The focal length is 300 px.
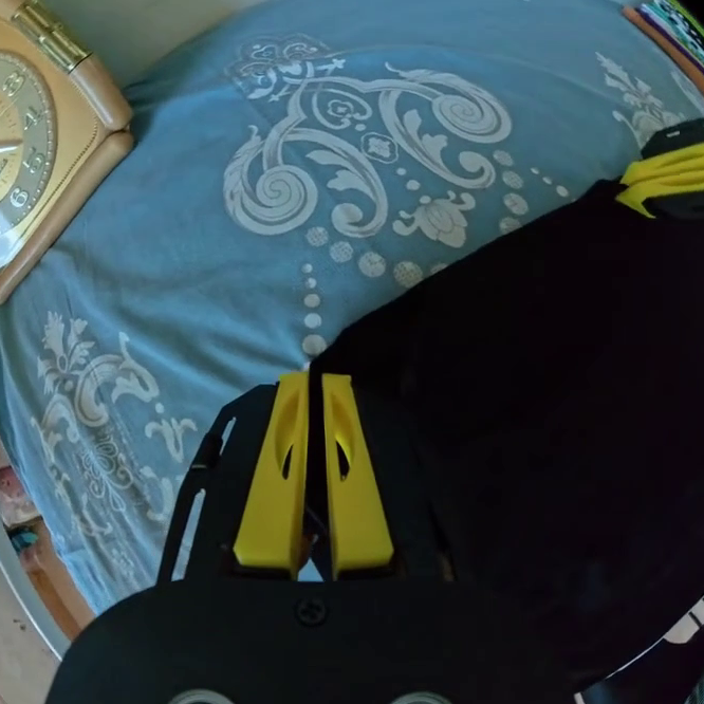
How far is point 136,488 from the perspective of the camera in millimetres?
388

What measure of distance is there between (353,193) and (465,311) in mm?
205

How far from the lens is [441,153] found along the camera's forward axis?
0.356 meters

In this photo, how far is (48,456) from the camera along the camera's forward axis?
16.48 inches

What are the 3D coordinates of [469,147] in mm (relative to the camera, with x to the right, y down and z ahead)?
(170, -286, 352)

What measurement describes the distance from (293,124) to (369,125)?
11.5 centimetres

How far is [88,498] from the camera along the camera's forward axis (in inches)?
15.79

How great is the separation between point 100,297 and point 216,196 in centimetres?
27.9

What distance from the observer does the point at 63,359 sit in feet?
1.380

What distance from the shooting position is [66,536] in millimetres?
406

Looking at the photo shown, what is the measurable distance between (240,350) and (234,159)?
30.3cm

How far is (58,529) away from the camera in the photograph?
0.410 m

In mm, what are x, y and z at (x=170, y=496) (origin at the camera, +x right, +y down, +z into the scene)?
(-286, 226, 380)

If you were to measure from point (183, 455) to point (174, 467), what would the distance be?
3.1cm

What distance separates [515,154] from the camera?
344 mm

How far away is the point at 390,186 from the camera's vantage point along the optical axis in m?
0.362

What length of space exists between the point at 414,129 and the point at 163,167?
418mm

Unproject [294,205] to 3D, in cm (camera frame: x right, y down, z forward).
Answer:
(-7.2, -20.0, 37.6)
